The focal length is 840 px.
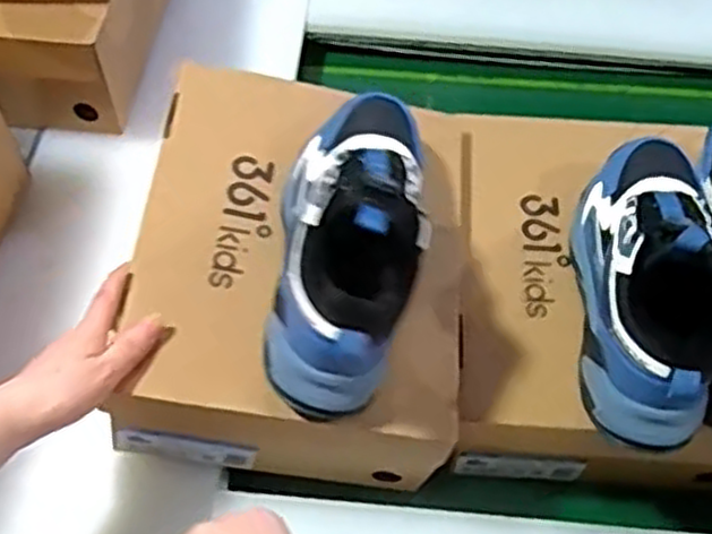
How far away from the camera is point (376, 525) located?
2.168 feet

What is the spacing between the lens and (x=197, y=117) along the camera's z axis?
689 millimetres

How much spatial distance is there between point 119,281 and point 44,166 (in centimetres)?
28.9

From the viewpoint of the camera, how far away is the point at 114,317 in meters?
0.589

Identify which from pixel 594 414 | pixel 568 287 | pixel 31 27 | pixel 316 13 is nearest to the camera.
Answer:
pixel 594 414

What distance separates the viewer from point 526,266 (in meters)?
0.700

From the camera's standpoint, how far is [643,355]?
0.558m

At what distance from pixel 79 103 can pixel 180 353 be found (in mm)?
350

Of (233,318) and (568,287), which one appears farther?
(568,287)

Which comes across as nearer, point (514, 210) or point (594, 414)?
point (594, 414)

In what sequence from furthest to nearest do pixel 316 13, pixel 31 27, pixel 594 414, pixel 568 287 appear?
pixel 316 13 → pixel 31 27 → pixel 568 287 → pixel 594 414

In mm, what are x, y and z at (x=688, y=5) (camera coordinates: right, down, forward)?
(393, -308, 999)

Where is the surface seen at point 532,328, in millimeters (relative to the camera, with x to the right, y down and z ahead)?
(141, 50, 670)

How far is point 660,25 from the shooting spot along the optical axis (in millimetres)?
991

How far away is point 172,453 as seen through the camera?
0.655 meters

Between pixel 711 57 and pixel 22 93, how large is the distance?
2.476 ft

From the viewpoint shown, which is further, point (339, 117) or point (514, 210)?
point (514, 210)

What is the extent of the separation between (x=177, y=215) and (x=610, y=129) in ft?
1.347

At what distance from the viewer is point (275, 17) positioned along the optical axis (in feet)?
3.189

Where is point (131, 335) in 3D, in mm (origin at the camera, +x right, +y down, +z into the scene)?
(-151, 47, 571)

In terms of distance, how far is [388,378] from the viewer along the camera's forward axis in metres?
0.599

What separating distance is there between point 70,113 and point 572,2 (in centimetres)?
58.2

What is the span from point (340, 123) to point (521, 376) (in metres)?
0.239
